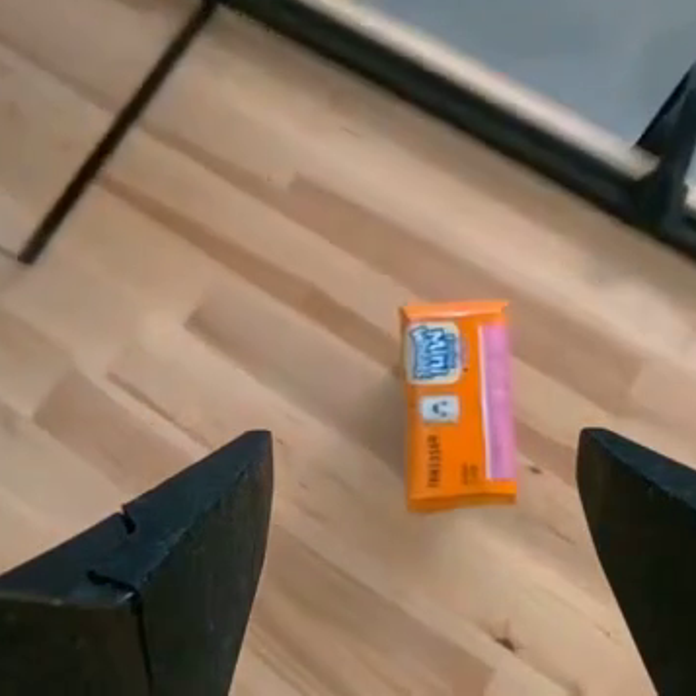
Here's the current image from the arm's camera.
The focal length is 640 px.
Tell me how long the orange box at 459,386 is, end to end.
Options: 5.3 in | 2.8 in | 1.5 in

2.8 in

